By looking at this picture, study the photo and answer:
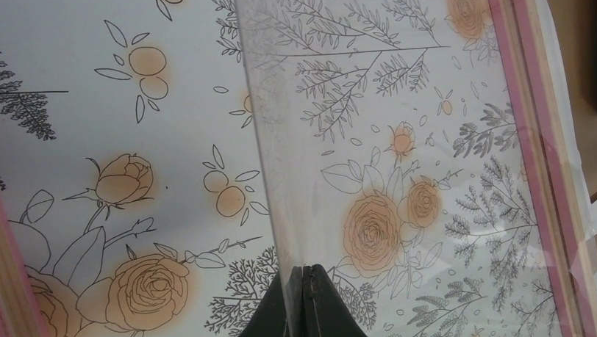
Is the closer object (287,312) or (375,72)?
(287,312)

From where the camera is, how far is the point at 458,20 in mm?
213

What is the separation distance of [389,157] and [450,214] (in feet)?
0.200

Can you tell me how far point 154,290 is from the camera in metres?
0.112

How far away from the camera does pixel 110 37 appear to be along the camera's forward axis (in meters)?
0.110

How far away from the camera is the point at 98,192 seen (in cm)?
10.5

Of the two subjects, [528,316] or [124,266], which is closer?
[124,266]

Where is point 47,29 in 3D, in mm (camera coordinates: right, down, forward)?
(-81, -45, 101)

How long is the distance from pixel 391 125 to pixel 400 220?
0.053 meters

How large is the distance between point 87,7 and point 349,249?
144mm

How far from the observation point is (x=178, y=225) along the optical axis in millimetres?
117

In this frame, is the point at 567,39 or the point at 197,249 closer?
the point at 197,249

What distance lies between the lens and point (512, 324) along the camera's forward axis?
223 millimetres

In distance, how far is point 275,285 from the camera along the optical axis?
75mm

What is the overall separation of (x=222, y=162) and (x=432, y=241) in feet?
0.434

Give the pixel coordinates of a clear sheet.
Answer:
(394, 109)

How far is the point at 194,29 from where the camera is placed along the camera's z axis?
12.4 centimetres

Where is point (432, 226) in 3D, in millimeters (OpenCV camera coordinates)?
(79, 34, 188)
